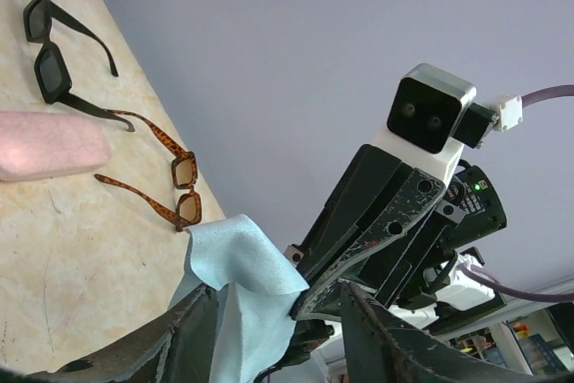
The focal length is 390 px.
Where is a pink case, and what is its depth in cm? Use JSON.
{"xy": [17, 145], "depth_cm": 34.7}
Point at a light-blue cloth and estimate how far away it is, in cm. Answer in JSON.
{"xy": [233, 255], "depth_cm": 16.6}
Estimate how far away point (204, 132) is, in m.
0.780
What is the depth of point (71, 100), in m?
0.450
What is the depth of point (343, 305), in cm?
13.6
